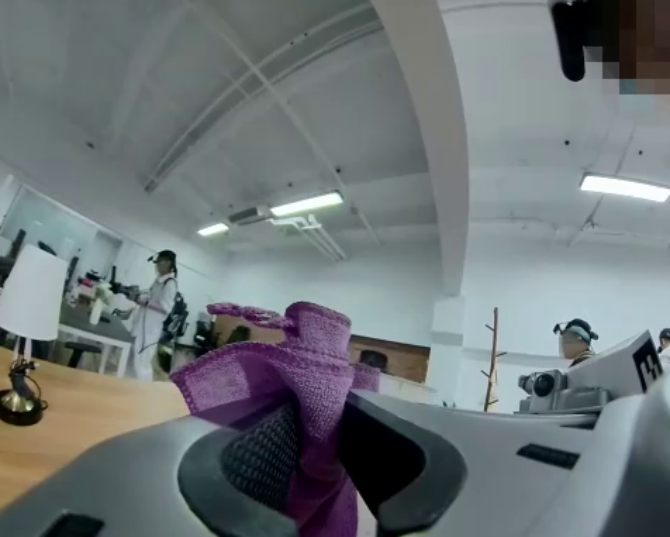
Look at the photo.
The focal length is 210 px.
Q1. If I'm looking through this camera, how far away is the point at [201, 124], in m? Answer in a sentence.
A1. The camera is separated from the point at [201, 124] by 2.457 m.

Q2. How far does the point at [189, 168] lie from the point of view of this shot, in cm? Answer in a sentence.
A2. Along the camera's viewing axis, the point at [189, 168] is 334.1 cm out.

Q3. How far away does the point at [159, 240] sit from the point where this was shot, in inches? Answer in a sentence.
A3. From where the picture was taken, the point at [159, 240] is about 171.4 in away.

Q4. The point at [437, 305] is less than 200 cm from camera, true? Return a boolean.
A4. false

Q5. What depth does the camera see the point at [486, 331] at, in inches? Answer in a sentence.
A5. The point at [486, 331] is at a depth of 100.3 in.

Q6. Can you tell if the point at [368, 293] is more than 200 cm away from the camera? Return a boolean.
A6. true

